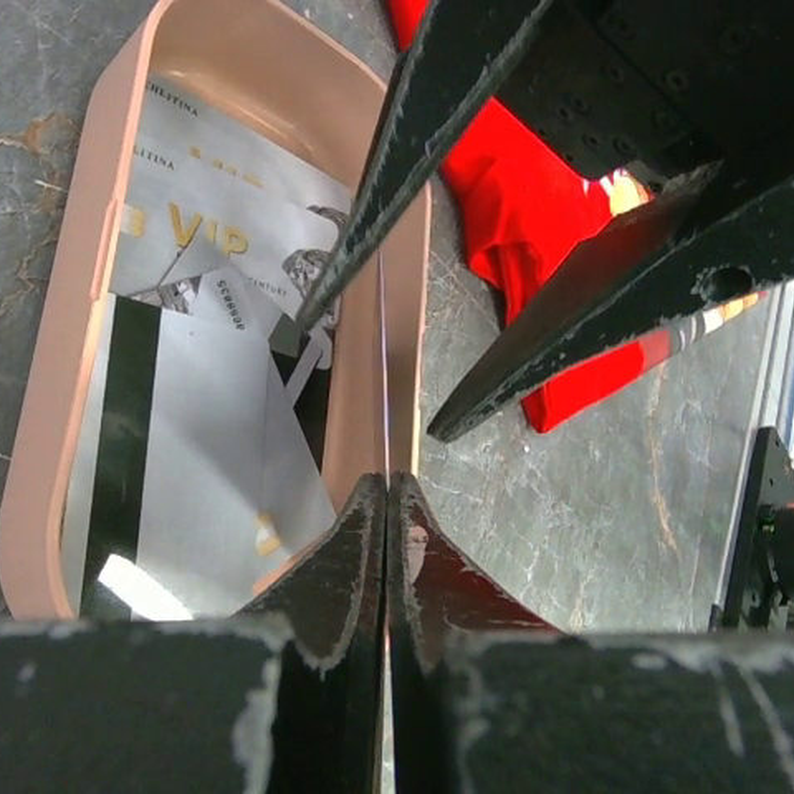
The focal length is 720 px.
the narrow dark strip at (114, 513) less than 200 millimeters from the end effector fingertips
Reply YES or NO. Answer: YES
